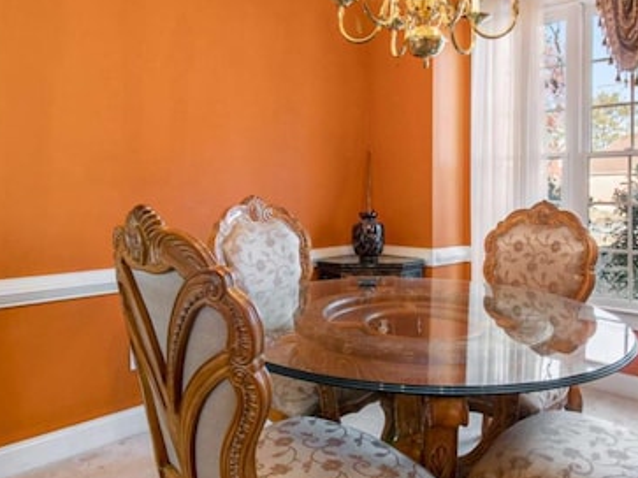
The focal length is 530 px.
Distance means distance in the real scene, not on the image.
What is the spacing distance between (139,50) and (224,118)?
0.54 m

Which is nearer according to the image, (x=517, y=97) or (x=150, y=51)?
(x=150, y=51)

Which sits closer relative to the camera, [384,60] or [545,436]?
[545,436]

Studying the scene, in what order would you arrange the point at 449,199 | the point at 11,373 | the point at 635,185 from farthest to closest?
the point at 449,199 > the point at 635,185 > the point at 11,373

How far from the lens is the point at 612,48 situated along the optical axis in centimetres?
279

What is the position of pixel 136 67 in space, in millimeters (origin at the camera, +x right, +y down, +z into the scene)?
(-873, -841, 2672)

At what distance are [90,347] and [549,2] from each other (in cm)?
324

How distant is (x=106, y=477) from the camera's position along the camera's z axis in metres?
2.39

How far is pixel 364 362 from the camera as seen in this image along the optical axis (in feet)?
4.35

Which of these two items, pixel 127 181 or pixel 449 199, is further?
pixel 449 199

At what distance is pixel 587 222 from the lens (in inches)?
123

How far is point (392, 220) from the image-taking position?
147 inches

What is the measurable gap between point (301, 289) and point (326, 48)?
6.07ft

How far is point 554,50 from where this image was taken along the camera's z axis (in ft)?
10.5

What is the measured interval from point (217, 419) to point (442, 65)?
3.02 m

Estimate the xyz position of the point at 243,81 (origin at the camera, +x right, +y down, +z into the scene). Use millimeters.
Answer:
(-419, -908, 3073)

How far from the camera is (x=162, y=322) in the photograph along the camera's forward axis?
3.71ft

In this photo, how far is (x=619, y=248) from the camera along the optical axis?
302 cm

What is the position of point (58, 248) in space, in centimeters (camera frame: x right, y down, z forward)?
(-113, 3, 252)

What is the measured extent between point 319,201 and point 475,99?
49.6 inches

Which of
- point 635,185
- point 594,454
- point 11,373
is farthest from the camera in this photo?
point 635,185

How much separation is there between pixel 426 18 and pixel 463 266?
7.54 ft

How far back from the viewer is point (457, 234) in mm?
3656
